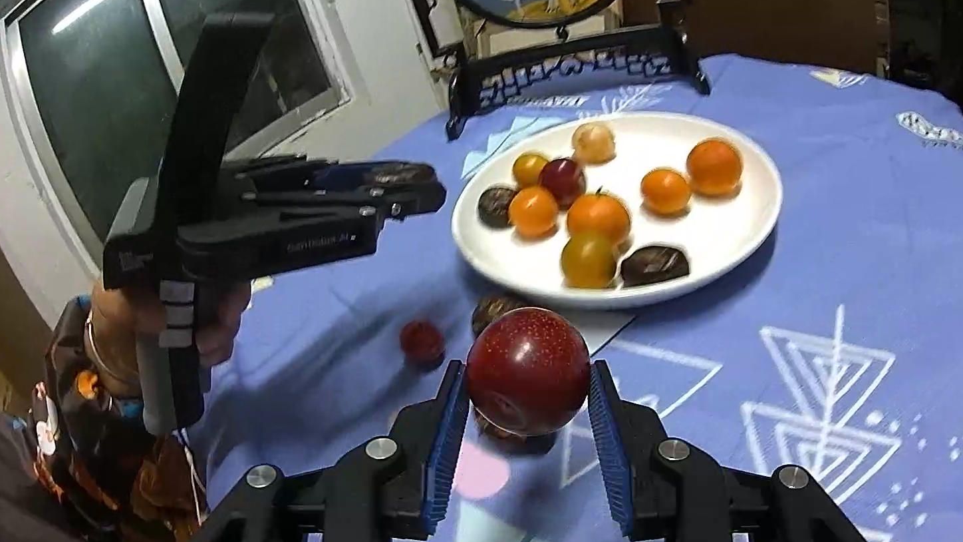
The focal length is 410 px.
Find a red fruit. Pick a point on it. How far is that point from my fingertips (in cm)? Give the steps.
Where the fingertips would meet: pixel (532, 381), depth: about 12.9 cm
Red fruit: pixel (529, 378), depth: about 10.5 cm
Forward = object depth - fingertip depth = 10.5 - 12.9 = -2.4 cm
Right of the fingertips: about -0.1 cm
Down from the fingertips: about -0.8 cm
Straight-line distance = sqrt(forward^2 + right^2 + down^2) = sqrt((-2.4)^2 + (-0.1)^2 + (-0.8)^2) = 2.5 cm
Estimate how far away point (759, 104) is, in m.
0.431
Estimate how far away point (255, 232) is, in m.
0.125
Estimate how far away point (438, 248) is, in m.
0.353
